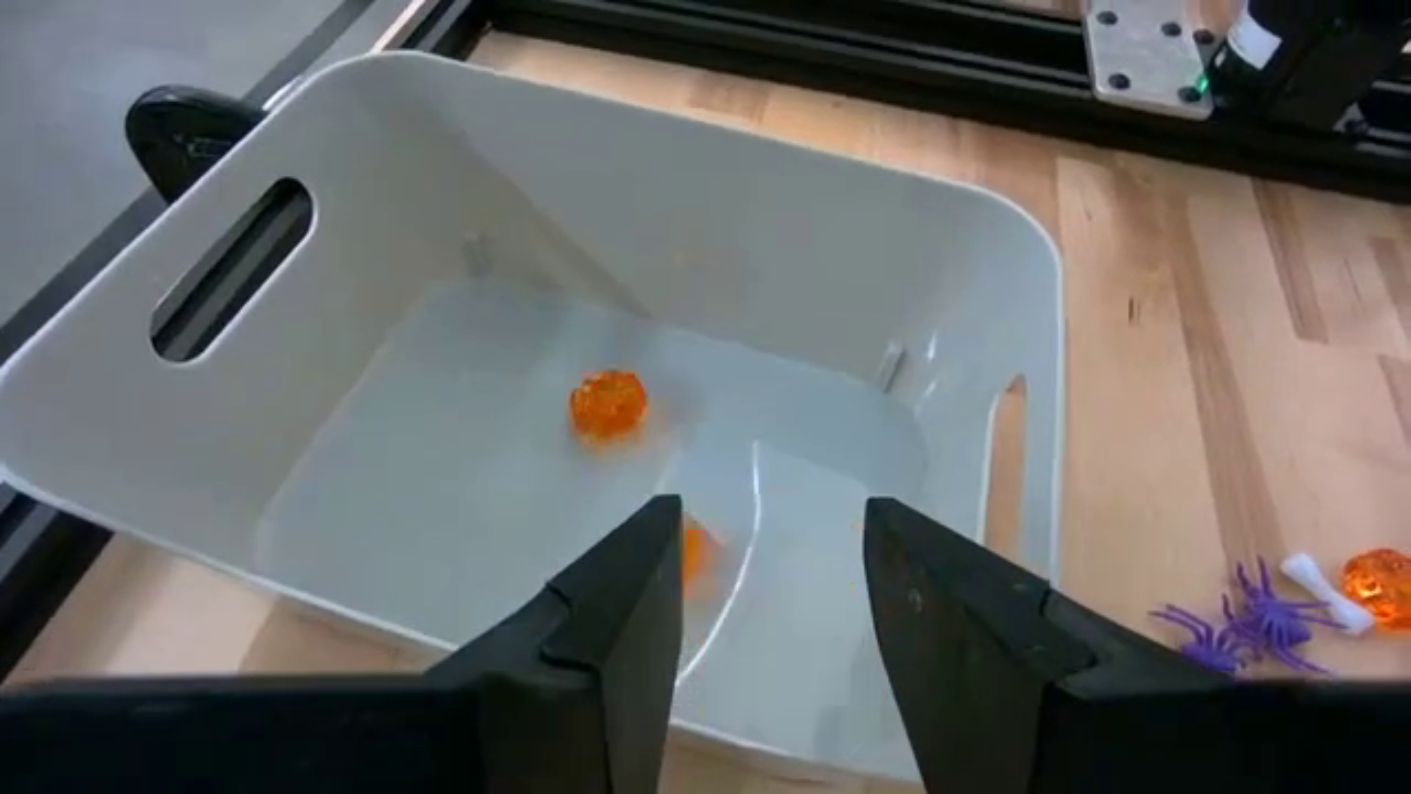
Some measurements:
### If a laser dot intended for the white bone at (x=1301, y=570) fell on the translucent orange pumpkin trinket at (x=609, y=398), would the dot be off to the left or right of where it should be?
Left.

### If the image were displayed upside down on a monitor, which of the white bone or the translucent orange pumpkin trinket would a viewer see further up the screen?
The white bone.

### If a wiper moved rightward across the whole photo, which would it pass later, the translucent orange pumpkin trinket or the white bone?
The white bone.

